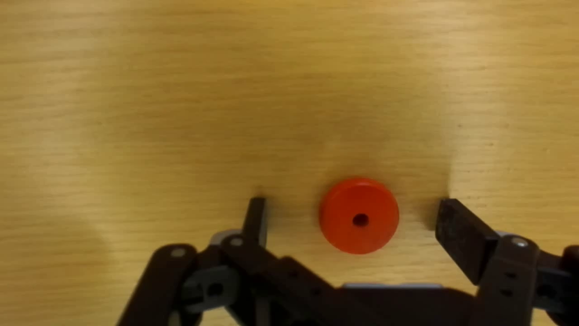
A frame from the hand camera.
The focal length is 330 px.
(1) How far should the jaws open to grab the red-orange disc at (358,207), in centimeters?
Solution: 3.6 cm
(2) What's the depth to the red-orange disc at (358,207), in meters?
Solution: 0.148 m
